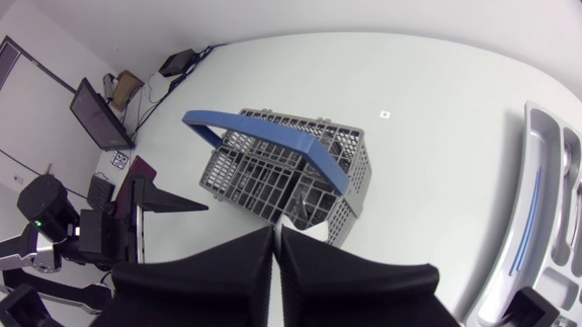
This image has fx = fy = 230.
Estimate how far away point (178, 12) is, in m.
0.721
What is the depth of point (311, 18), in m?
0.553
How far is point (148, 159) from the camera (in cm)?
73.8
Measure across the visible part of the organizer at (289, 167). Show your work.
Actual span ~ 14.9 cm
Edges: (257, 217), (286, 114)
Span in pixels = sqrt((286 - 257)**2 + (217 - 114)**2) = 107 px
